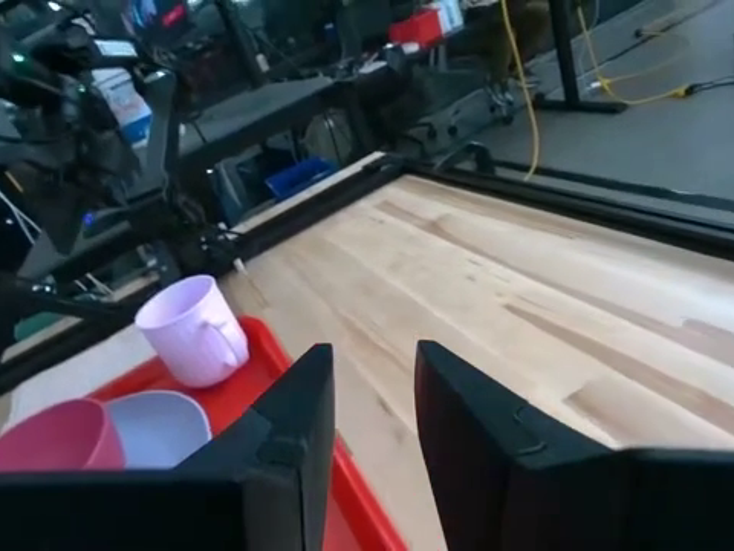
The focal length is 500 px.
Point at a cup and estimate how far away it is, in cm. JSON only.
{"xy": [187, 323], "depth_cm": 45.5}
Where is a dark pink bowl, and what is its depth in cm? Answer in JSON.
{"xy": [64, 438], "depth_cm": 40.7}
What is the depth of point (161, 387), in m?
0.537
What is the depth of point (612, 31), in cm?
435.9
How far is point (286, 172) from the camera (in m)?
3.704
